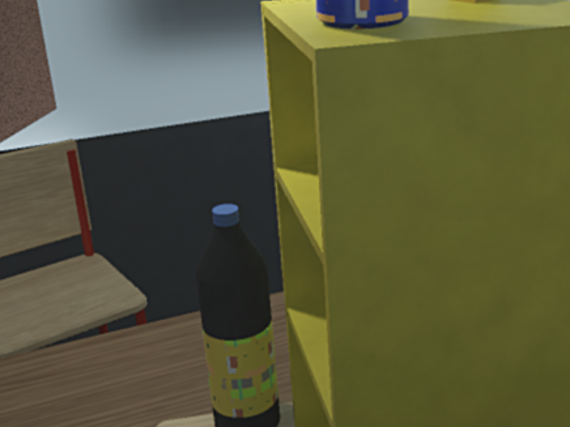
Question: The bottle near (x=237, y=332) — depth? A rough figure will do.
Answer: 38 inches

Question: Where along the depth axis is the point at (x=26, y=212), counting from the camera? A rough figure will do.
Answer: 97 inches

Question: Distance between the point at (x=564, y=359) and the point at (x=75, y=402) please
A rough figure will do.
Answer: 27 inches

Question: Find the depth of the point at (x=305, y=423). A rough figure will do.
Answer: 41 inches

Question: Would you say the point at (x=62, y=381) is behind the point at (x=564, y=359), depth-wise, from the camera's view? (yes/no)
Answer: yes

